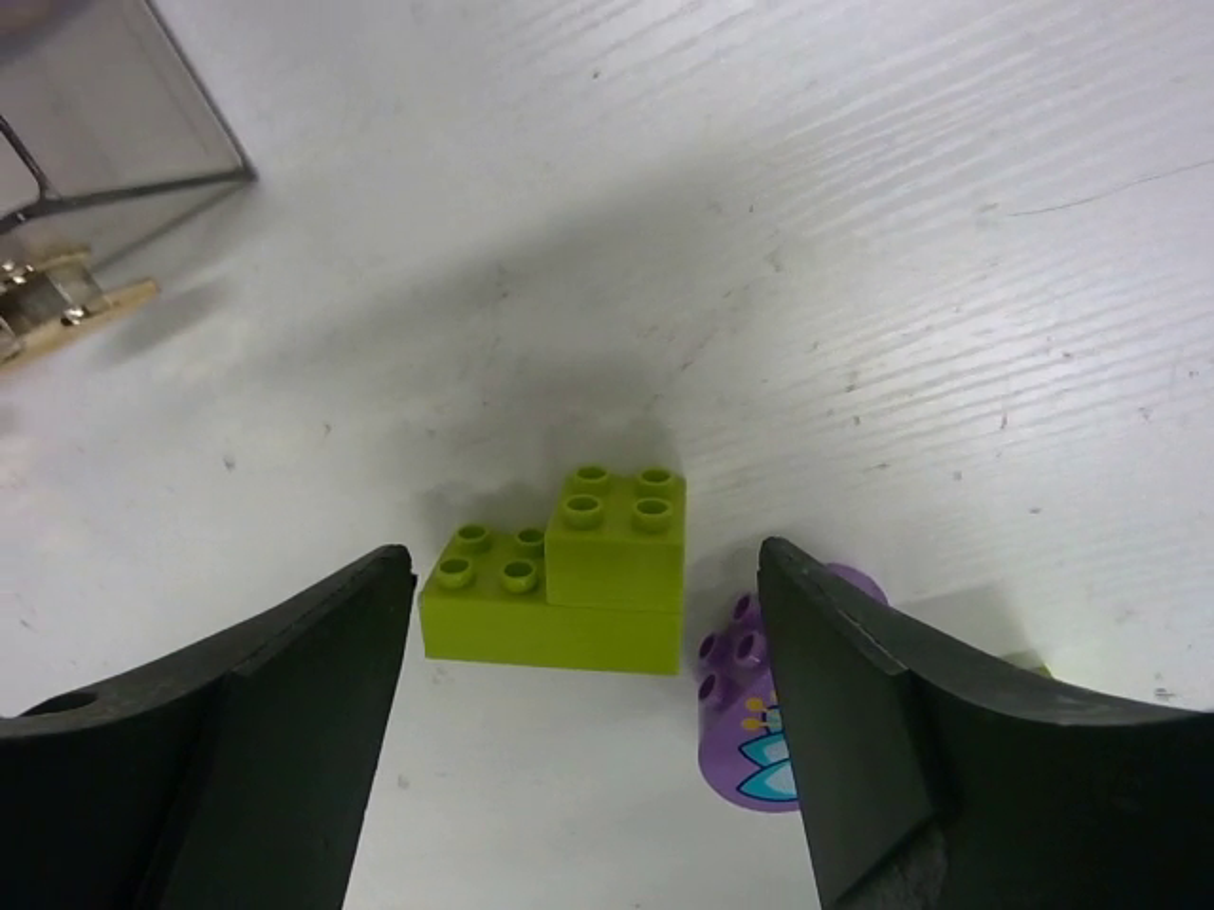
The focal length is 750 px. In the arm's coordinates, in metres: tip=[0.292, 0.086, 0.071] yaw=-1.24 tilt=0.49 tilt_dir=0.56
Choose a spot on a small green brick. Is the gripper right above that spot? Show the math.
Small green brick: pixel (617, 529)
Spot straight below the gripper: (603, 494)
Gap right in the image ≈ 0.005 m
Gap up in the image ≈ -0.005 m
Image right, in the arm's axes = (cos(yaw), sin(yaw)) = (cos(-1.24), sin(-1.24)) = (0.325, -0.946)
Image up, in the arm's axes = (-sin(yaw), cos(yaw)) = (0.946, 0.325)
Move = gap right * image right + gap up * image up = 0.005 * (0.325, -0.946) + (-0.005) * (0.946, 0.325) = (-0.003, -0.006) m
Goal = tip + move = (0.292, 0.086) + (-0.003, -0.006) = (0.289, 0.080) m
Distance to move = sqrt((-0.003)^2 + (-0.006)^2) = 0.007 m
Lined up (within 0.02 m)? 0.007 < 0.02, so yes
